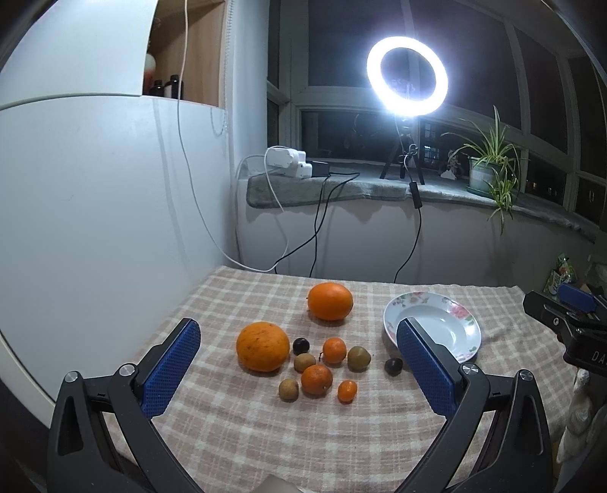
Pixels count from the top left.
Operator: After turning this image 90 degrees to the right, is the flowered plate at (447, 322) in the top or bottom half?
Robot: bottom
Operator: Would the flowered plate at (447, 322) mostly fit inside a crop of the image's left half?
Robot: no
